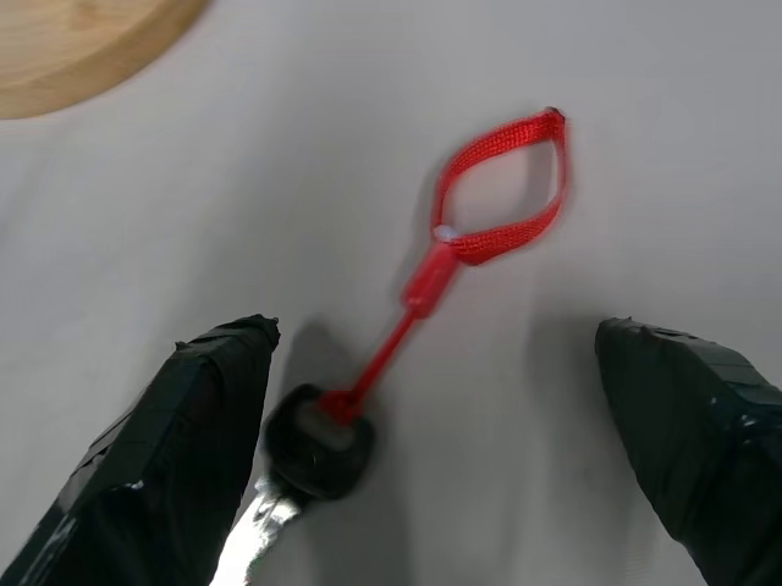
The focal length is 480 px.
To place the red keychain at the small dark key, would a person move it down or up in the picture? down
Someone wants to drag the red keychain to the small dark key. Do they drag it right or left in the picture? left
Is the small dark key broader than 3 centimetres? no
